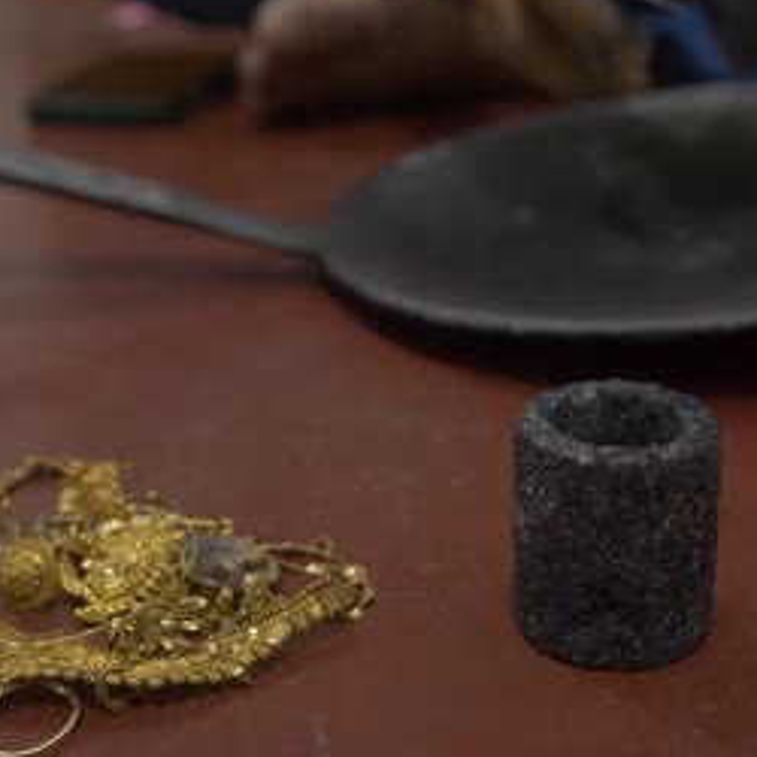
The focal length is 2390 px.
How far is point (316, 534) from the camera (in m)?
0.91
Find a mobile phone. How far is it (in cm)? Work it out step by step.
Location: (137, 86)
Endpoints: (28, 107), (234, 71)
Size in pixels = sqrt((234 - 28)^2 + (107 - 71)^2) = 209 px
Real size: about 13.0 cm
Distance from the camera = focal length * real size / size in pixels = 2390 * 13.0 / 209 = 148.7 cm
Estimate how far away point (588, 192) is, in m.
1.16
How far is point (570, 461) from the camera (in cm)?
80.5
